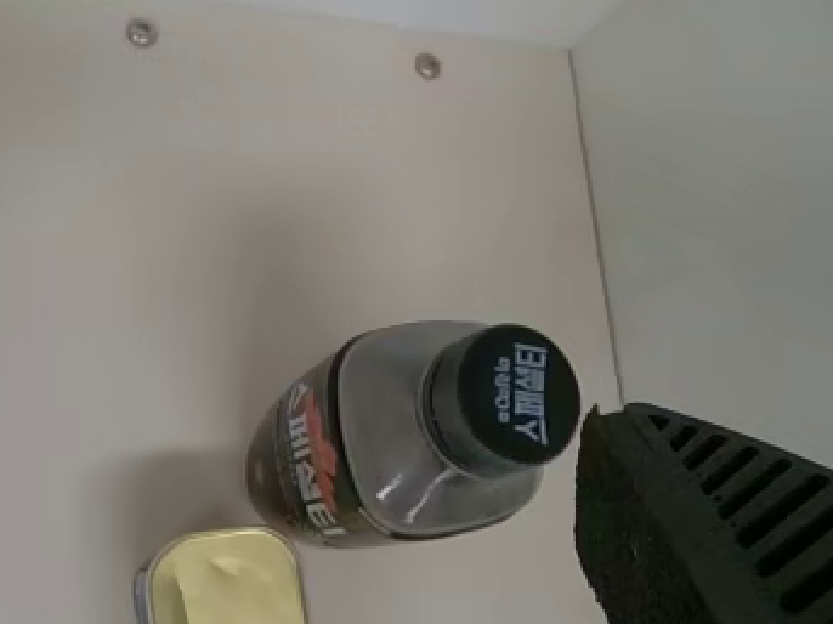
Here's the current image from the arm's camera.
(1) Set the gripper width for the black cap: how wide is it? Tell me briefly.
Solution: 1.6 inches or so.
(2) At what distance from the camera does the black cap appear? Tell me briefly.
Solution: Around 9.8 inches.
